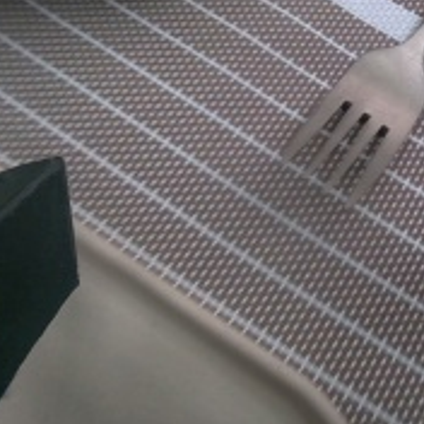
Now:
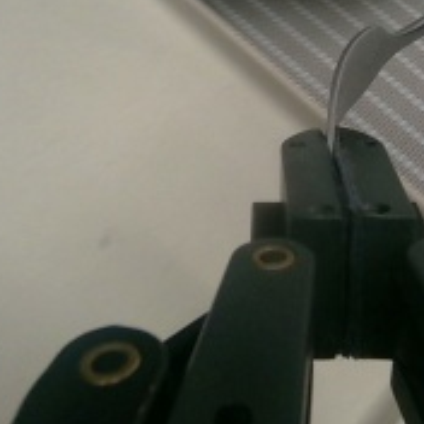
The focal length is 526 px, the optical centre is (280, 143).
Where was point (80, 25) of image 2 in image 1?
out of view
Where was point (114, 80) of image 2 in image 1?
out of view
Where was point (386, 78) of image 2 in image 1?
[207, 115]
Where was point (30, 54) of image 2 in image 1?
out of view
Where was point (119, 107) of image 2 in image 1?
out of view
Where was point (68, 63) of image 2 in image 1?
out of view
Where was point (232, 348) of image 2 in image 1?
on the gripper
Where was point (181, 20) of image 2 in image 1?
out of view
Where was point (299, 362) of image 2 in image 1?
on the gripper
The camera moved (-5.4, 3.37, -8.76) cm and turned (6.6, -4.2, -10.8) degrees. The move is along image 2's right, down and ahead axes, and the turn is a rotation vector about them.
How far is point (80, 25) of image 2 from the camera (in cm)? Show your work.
In image 1: out of view, so can't triangulate
Depth: about 21.8 cm
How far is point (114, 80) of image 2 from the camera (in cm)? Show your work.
In image 1: out of view, so can't triangulate
Depth: about 20.8 cm
